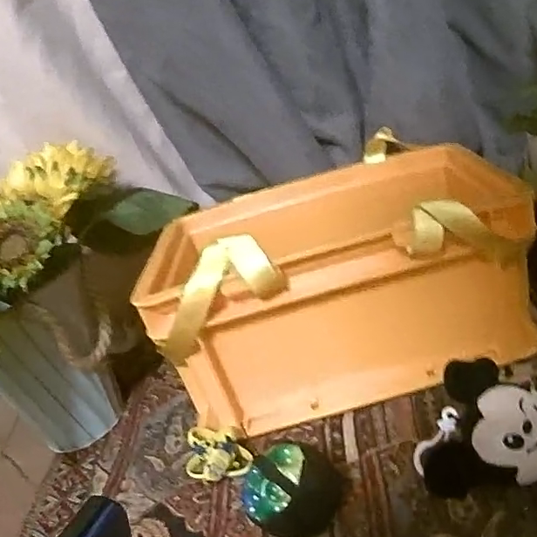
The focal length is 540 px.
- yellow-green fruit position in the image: Yellow-green fruit not found
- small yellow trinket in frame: Y
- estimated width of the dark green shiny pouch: 6.0 cm
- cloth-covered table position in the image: No cloth-covered table visible
